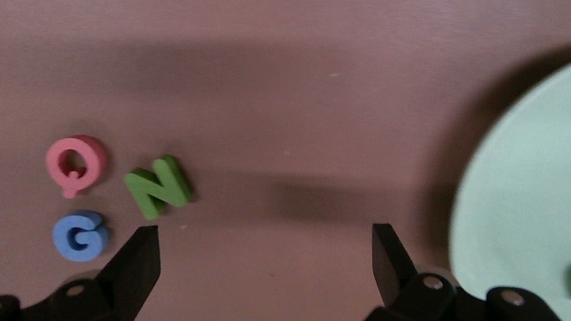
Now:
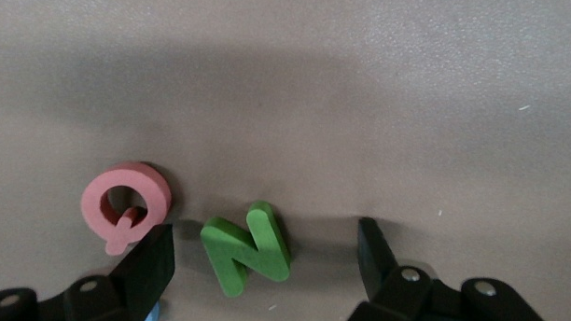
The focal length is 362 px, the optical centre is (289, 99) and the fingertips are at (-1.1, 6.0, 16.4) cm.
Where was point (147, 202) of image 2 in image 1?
[87, 160]
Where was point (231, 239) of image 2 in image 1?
[145, 180]
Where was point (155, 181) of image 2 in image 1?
[93, 147]
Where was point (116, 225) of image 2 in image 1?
[68, 176]
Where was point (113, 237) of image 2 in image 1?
[67, 185]
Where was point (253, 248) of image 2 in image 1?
[160, 185]
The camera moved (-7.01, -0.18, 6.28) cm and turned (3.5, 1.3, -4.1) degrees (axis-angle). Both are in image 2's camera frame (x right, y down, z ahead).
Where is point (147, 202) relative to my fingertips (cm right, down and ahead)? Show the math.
Same point in image 1: (87, 160)
Lens distortion: small
With the camera's turn undone = (87, 160) rotated by (-3.5, -1.3, 4.1) degrees = (69, 169)
Disparity in x = 69 − 147 = -78 px
Pixels from centre = 69 − 289 = -220 px
Depth = (focal length × move right − pixels from centre × move ahead) ÷ disparity = (362 × (-7.01) − (-220) × 6.28) ÷ (-78) = (-2537.62 − (-1381.6)) ÷ (-78) = -1156.02 ÷ (-78) = 14.8 cm
Right of the camera = (x − centre x) × depth ÷ focal length = (147 − 289) × 14.8 ÷ 362 = -5.8 cm
Down from the camera = (y − centre y) × depth ÷ focal length = (202 − 99) × 14.8 ÷ 362 = 4.2 cm
From the fingertips = (right, down, depth) − fingertips = (-5.8, 4.2, 14.8) − (-1.1, 6.0, 16.4) = (-4.7, -1.8, -1.6) cm
Between the fingers? no
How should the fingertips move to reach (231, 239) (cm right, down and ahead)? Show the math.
Same point in image 1: (145, 180)
Lens distortion: small
With the camera's turn undone = (145, 180) rotated by (-3.5, -1.3, 4.1) degrees = (127, 193)
Disparity in x = 127 − 231 = -104 px
Pixels from centre = 127 − 289 = -162 px
Depth = (focal length × move right − pixels from centre × move ahead) ÷ disparity = (362 × (-7.01) − (-162) × 6.28) ÷ (-104) = (-2537.62 − (-1017.36)) ÷ (-104) = -1520.26 ÷ (-104) = 14.6 cm
Right of the camera = (x − centre x) × depth ÷ focal length = (231 − 289) × 14.6 ÷ 362 = -2.3 cm
Down from the camera = (y − centre y) × depth ÷ focal length = (239 − 99) × 14.6 ÷ 362 = 5.6 cm
From the fingertips = (right, down, depth) − fingertips = (-2.3, 5.6, 14.6) − (-1.1, 6.0, 16.4) = (-1.2, -0.4, -1.8) cm
Between the fingers? yes
